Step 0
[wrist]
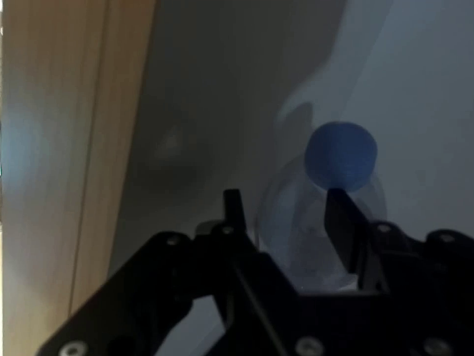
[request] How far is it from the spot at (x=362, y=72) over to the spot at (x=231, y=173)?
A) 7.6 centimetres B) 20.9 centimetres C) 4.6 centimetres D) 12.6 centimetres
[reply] B
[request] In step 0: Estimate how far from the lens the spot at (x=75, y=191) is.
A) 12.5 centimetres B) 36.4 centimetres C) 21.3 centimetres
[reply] A
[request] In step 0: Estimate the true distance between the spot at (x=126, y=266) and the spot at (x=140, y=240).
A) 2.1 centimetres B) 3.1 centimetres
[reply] B
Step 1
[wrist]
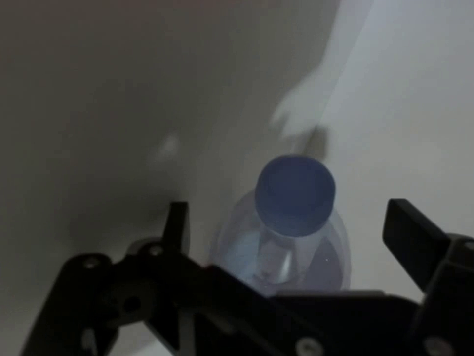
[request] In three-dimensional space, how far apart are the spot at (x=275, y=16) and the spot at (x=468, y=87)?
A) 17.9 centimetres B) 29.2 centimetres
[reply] A
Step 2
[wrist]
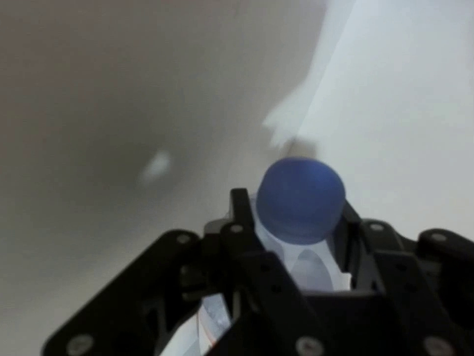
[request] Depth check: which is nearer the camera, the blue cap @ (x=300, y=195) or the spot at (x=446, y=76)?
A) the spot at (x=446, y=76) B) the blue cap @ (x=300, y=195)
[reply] B
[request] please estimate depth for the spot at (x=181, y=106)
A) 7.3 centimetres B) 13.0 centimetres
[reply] B
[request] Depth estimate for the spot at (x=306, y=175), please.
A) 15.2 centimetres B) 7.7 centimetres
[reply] A
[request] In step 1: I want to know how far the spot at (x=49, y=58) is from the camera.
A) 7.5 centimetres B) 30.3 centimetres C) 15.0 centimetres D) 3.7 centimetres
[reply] A
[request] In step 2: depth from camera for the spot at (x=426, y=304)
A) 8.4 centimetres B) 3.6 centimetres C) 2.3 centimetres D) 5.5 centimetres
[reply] A
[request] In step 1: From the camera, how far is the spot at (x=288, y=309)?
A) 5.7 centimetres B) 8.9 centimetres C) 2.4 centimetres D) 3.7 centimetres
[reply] B
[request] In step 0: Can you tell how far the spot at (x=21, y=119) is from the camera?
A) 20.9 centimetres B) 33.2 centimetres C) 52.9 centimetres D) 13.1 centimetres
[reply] D
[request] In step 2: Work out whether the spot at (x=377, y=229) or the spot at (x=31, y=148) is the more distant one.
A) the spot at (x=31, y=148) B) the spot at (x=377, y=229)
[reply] B
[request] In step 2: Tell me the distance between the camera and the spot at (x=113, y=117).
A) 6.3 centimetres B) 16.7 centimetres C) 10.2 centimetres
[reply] C
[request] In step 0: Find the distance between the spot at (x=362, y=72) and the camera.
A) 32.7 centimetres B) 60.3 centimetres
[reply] A
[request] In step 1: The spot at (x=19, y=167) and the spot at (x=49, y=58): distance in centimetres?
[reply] 2.6 centimetres
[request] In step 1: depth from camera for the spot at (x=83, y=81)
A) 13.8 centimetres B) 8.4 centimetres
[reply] B
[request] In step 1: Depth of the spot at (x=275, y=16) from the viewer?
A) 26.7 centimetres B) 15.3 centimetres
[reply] B
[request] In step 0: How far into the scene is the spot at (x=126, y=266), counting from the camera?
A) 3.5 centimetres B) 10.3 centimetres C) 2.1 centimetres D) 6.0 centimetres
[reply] B
